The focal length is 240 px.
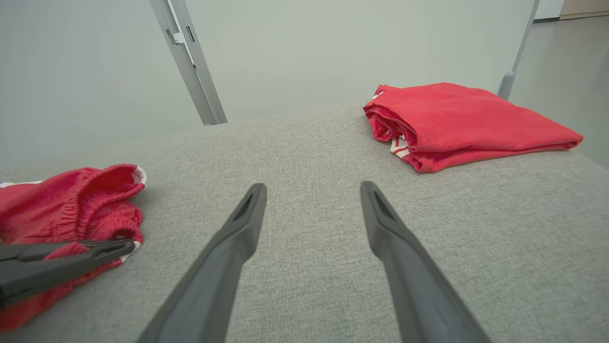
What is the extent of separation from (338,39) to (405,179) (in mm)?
534

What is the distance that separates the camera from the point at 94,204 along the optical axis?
7.68 inches

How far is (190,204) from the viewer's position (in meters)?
0.237

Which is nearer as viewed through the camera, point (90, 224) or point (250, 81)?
point (90, 224)

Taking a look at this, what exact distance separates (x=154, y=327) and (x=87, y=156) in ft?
1.520

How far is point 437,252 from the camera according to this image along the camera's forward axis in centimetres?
17.0

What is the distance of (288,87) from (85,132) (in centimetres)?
63.5

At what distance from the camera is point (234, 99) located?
68.8 cm

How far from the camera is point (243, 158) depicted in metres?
0.293

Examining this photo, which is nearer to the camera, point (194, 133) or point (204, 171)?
point (204, 171)

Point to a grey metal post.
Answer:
(187, 64)

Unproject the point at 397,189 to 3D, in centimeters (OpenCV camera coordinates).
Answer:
(8.8, 1.8, 22.1)

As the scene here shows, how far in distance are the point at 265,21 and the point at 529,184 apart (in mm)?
615

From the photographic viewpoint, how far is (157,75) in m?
0.633

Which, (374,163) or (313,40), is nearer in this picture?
(374,163)

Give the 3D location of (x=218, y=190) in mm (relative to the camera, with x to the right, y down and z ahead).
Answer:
(-90, 21, 249)

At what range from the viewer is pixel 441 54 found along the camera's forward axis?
0.682 m

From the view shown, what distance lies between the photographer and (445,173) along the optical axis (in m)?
0.231

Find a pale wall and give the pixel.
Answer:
(333,48)
